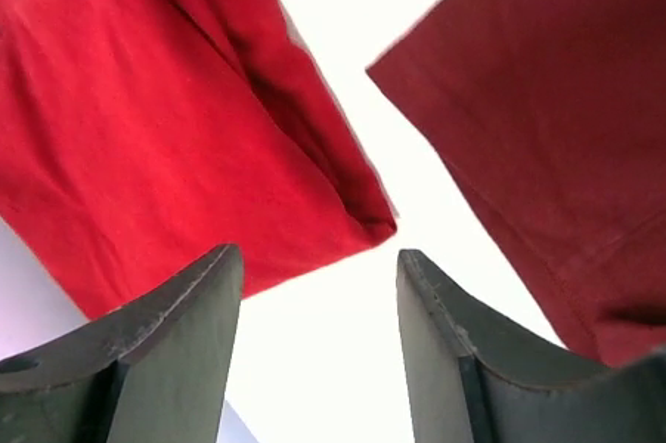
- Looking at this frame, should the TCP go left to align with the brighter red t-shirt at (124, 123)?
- yep
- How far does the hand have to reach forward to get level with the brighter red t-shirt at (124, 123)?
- about 12.0 centimeters
